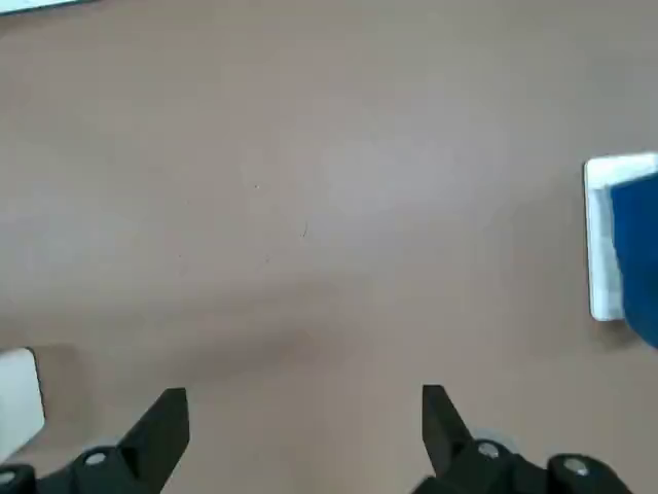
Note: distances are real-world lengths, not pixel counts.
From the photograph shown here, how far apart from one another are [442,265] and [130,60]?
554mm

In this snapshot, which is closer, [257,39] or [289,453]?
[257,39]

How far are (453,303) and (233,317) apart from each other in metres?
0.335

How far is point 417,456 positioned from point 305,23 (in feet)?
2.222

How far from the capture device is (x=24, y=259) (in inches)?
23.71

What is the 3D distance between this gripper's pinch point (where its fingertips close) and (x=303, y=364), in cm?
47.3

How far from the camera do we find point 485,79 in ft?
1.898

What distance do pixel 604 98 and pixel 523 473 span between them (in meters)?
0.661

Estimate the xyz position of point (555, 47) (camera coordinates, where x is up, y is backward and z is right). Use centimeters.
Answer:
(29.2, -57.4, 32.8)

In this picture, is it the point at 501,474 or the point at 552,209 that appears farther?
the point at 552,209

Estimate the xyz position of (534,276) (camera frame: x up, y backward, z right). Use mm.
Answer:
(-42, -598, 307)

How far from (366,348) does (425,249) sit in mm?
174

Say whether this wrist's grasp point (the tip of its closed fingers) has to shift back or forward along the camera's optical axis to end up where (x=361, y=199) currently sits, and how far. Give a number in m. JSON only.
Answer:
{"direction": "forward", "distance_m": 0.437}

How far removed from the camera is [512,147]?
1.919 feet

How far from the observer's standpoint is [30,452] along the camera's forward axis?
0.624 meters

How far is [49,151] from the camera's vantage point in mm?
592

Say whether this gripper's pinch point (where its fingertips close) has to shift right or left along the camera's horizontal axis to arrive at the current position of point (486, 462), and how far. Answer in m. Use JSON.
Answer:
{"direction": "right", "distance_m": 0.044}

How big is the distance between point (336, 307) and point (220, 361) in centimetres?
19.8

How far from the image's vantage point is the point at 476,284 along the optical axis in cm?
59.9

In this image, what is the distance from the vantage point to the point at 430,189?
1.936 feet

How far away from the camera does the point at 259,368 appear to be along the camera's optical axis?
612 millimetres

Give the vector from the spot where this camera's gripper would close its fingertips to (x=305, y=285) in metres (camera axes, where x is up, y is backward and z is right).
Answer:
(-0.001, -0.447, -0.028)

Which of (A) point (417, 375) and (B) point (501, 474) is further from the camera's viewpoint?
(A) point (417, 375)

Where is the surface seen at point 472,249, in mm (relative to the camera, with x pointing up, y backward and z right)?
(-1, -596, 213)

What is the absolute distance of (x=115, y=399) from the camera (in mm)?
617
